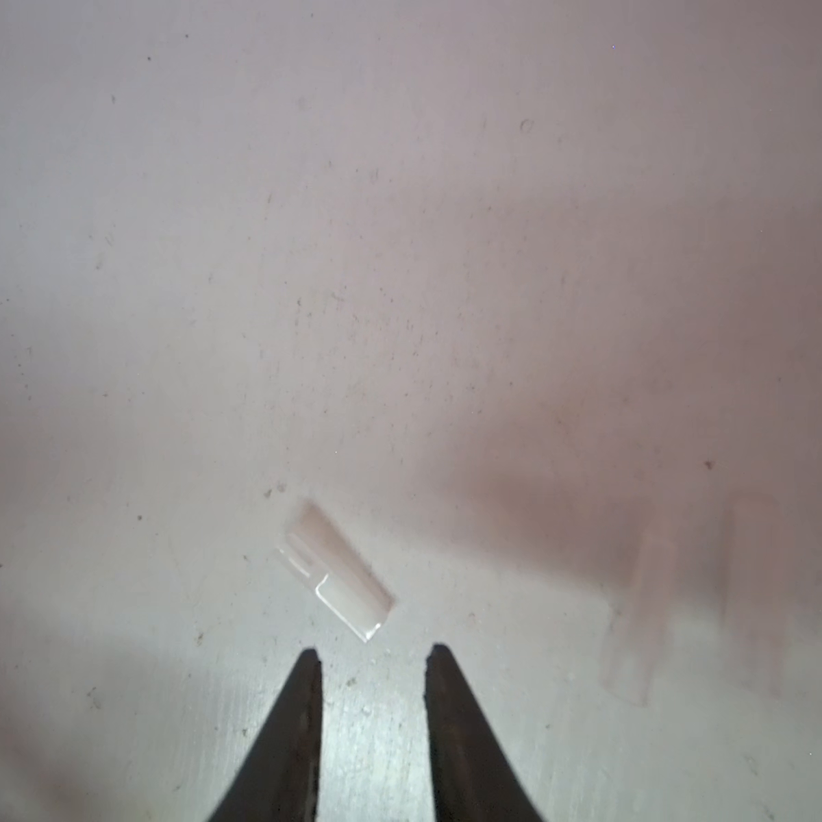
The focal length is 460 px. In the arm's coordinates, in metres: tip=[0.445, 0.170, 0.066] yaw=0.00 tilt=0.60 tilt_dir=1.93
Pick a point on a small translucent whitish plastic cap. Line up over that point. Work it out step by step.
Small translucent whitish plastic cap: at (336, 570)
Going straight down, the gripper lands at: (420, 597)
Error right in the picture ≈ -0.028 m
Error up in the picture ≈ 0.006 m
Picture right, in the arm's axes = (cos(yaw), sin(yaw)) = (cos(0.00), sin(0.00)) = (1.000, 0.000)
Picture up, in the arm's axes = (-sin(yaw), cos(yaw)) = (0.000, 1.000)
Move = error right × picture right + error up × picture up = -0.028 × (1.000, 0.000) + 0.006 × (0.000, 1.000) = (-0.028, 0.006) m
New position = tip + move = (0.445, 0.170) + (-0.028, 0.006) = (0.417, 0.176) m
Distance to move = √((-0.028)² + 0.006²) = 0.029 m
Lined up to begin with (within 0.02 m)? 0.029 ≥ 0.02, so no
